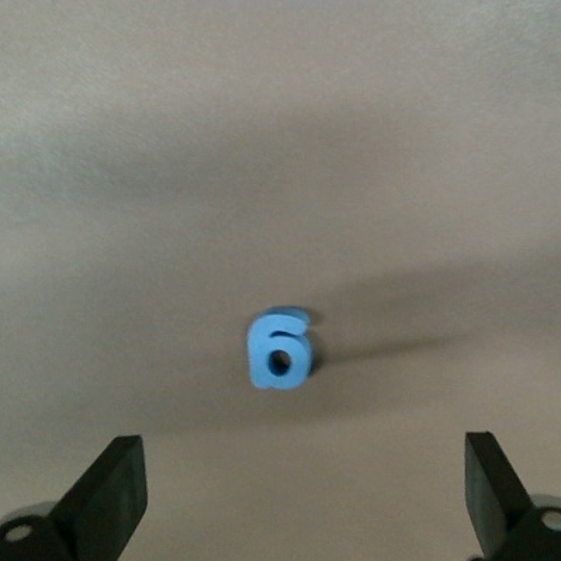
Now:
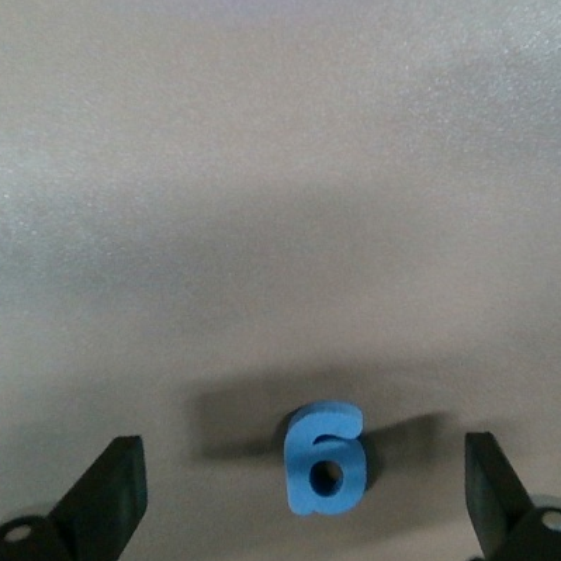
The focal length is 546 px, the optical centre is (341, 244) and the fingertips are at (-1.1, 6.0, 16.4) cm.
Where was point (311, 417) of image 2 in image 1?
[269, 318]
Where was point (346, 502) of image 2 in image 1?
[295, 381]
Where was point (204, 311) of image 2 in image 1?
[194, 226]
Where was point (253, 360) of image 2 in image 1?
[228, 273]
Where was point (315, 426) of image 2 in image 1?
[272, 325]
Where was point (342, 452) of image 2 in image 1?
[291, 344]
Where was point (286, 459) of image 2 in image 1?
[249, 347]
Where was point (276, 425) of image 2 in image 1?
[243, 324]
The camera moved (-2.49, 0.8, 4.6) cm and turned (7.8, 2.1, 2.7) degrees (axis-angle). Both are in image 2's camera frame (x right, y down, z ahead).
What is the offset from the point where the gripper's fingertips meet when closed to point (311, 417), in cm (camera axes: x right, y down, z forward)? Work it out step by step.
Match in image 1: (269, 318)
Lens distortion: small
Without the rotation = (269, 318) rotated by (-7.8, -2.1, -2.7) degrees = (252, 400)
Disparity in x = 252 - 311 = -59 px
Pixels from centre = 252 - 341 = -89 px
Depth = (focal length · move right - pixels from centre · move ahead) / disparity = (546 · (-2.49) - (-89) · 4.6) / (-59) = (-1359.54 - (-409.4)) / (-59) = -950.14 / (-59) = 16.1 cm
Right of the camera = (x - centre x) · depth / focal length = (311 - 341) · 16.1 / 546 = -0.9 cm
Down from the camera = (y - centre y) · depth / focal length = (417 - 244) · 16.1 / 546 = 5.1 cm
From the fingertips = (right, down, depth) - fingertips = (-0.9, 5.1, 16.1) - (-1.1, 6.0, 16.4) = (0.2, -0.9, -0.3) cm
Between the fingers? yes
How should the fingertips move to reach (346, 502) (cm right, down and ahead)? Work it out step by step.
Match in image 1: (295, 381)
Lens distortion: small
Without the rotation = (295, 381) rotated by (-7.8, -2.1, -2.7) degrees = (281, 467)
Disparity in x = 281 - 346 = -65 px
Pixels from centre = 281 - 341 = -60 px
Depth = (focal length · move right - pixels from centre · move ahead) / disparity = (546 · (-2.49) - (-60) · 4.6) / (-65) = (-1359.54 - (-276)) / (-65) = -1083.54 / (-65) = 16.7 cm
Right of the camera = (x - centre x) · depth / focal length = (346 - 341) · 16.7 / 546 = 0.2 cm
Down from the camera = (y - centre y) · depth / focal length = (502 - 244) · 16.7 / 546 = 7.9 cm
From the fingertips = (right, down, depth) - fingertips = (0.2, 7.9, 16.7) - (-1.1, 6.0, 16.4) = (1.3, 1.9, 0.3) cm
Between the fingers? no
